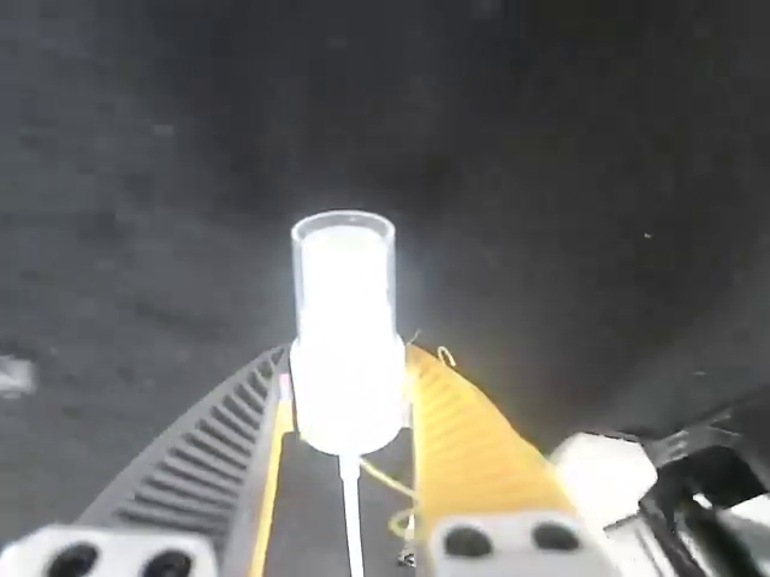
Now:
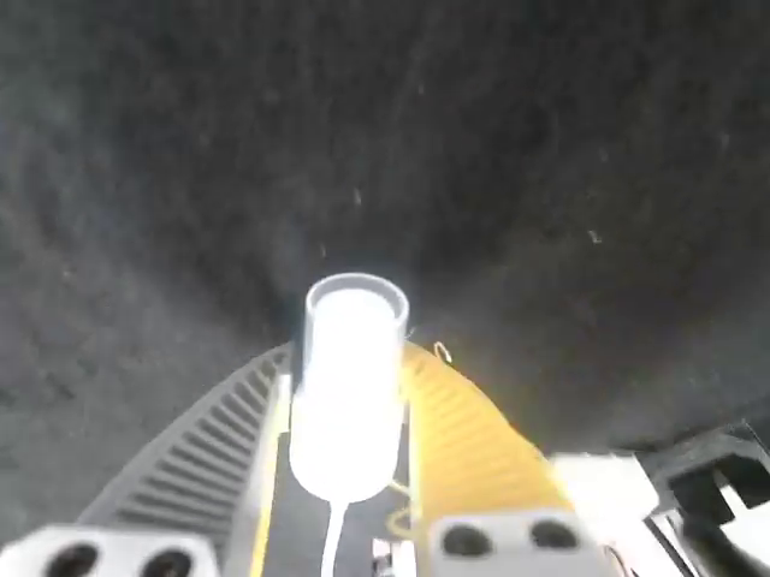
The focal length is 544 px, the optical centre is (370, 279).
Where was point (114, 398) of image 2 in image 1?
[264, 347]
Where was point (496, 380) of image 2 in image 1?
[555, 355]
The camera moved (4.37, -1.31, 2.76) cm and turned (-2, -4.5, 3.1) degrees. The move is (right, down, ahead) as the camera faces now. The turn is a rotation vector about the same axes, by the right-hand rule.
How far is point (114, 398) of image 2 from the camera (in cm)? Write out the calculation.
Match in image 1: (264, 347)
Lens distortion: small
Corrected for the turn = (264, 347) rotated by (2, 4.5, -3.1) degrees = (311, 331)
Parallax in x = 311 - 114 = 197 px
Pixels from centre = 311 - 370 = -59 px
Depth = (focal length * move right - pixels from centre * move ahead) / parallax = (544 * 4.37 - (-59) * 2.76) / 197 = (2377.28 - (-162.84)) / 197 = 2540.12 / 197 = 12.9 cm
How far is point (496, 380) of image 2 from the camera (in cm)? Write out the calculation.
Match in image 1: (555, 355)
Lens distortion: small
Corrected for the turn = (555, 355) rotated by (2, 4.5, -3.1) degrees = (607, 326)
Parallax in x = 607 - 496 = 111 px
Pixels from centre = 607 - 370 = 237 px
Depth = (focal length * move right - pixels from centre * move ahead) / parallax = (544 * 4.37 - 237 * 2.76) / 111 = (2377.28 - 654.12) / 111 = 1723.16 / 111 = 15.5 cm
